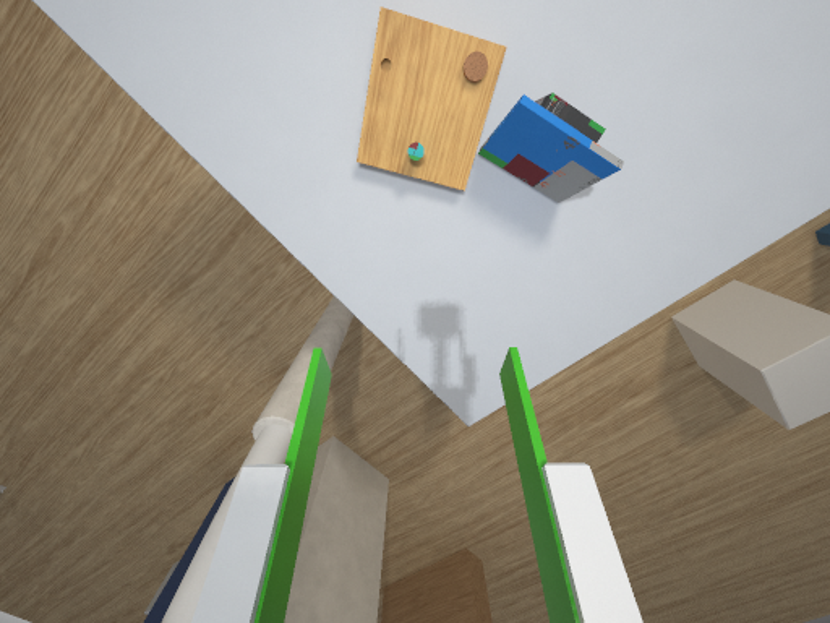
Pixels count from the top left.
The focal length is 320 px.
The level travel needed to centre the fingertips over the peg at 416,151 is 87 mm.
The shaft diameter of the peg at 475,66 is 26 mm.
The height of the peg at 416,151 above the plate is 23 mm.
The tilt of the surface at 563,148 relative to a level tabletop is 61 degrees.
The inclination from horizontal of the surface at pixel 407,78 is 0 degrees.
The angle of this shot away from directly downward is 25 degrees.
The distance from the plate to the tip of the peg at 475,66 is 8 mm.
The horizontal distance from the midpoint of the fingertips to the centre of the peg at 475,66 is 182 mm.
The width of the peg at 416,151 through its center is 19 mm.
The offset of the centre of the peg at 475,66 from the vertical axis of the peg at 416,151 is 105 mm.
